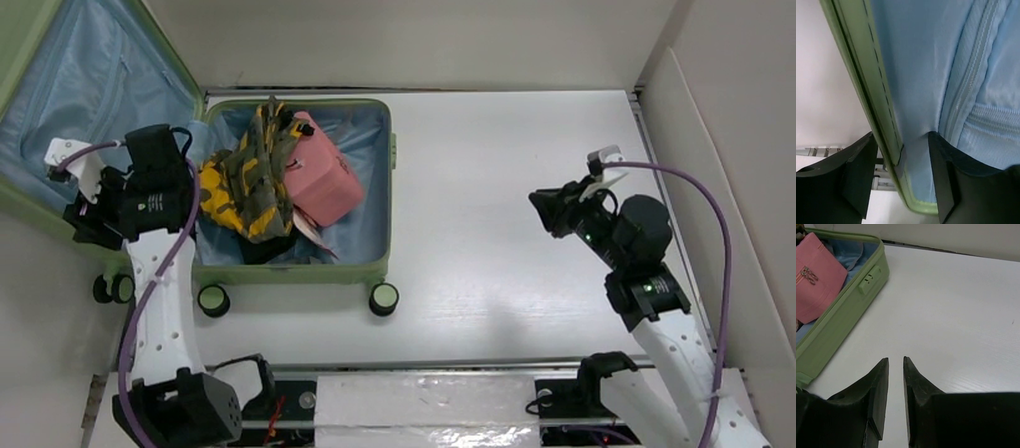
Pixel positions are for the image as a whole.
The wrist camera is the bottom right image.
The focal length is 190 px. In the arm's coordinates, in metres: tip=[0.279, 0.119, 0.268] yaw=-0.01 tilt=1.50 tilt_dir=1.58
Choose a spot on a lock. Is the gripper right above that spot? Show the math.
Lock: at (869, 276)
Going straight down, the gripper lands at: (924, 423)
Error right in the picture ≈ -0.100 m
Error up in the picture ≈ 0.316 m
Picture right, in the arm's axes = (cos(yaw), sin(yaw)) = (cos(-0.01), sin(-0.01)) = (1.000, -0.010)
Picture up, in the arm's axes = (-sin(yaw), cos(yaw)) = (0.010, 1.000)
Move = error right · picture right + error up · picture up = -0.100 · (1.000, -0.010) + 0.316 · (0.010, 1.000) = (-0.097, 0.317) m
Goal = tip + move = (0.279, 0.119) + (-0.097, 0.317) = (0.182, 0.436) m
Distance to move = √((-0.097)² + 0.317²) = 0.332 m
Lined up (within 0.02 m)? 0.332 ≥ 0.02, so no
